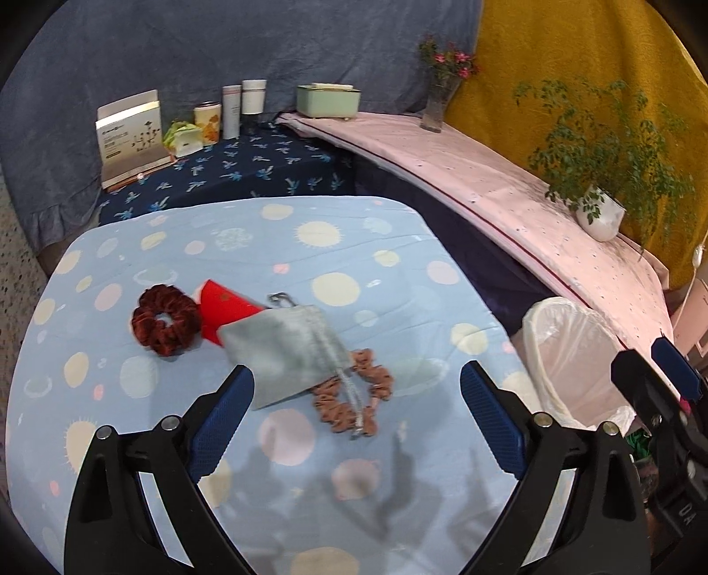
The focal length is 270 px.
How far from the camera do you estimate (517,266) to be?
1.726 feet

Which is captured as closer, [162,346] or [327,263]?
[162,346]

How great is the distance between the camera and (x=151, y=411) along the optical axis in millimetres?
170

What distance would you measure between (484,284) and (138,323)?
729 millimetres

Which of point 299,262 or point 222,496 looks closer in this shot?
point 222,496

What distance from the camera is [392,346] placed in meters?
0.266

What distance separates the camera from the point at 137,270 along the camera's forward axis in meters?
0.276

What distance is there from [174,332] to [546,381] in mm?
385

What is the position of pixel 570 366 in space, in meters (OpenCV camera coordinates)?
(0.406, 0.149, 0.379)

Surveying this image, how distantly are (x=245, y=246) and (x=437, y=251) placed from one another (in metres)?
0.275

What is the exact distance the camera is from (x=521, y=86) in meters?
0.478

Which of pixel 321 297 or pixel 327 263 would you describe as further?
pixel 327 263

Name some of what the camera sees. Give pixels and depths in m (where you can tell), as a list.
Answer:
- light blue dotted table (310, 247): 0.353 m
- dark blue bench (230, 172): 0.557 m
- brown scrunchie (354, 398): 0.207 m
- grey drawstring pouch (288, 350): 0.214 m
- dark red scrunchie (165, 320)
- card box (131, 137)

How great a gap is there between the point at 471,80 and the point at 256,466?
1338mm

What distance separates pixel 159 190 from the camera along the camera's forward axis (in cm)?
46.8

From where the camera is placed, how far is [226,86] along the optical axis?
2.049ft

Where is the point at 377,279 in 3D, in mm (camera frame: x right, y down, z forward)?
(27, -9, 330)

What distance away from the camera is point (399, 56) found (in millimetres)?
812
